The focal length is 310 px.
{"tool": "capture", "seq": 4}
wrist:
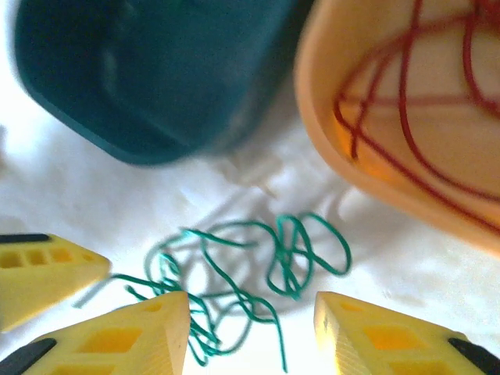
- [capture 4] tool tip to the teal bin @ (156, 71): 7 in
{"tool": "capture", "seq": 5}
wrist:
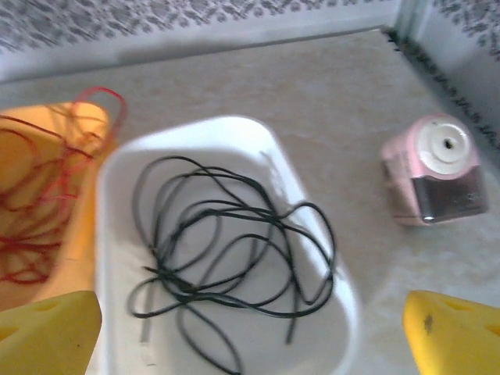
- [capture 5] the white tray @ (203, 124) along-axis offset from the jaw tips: 9 in
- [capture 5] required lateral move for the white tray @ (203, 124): Left
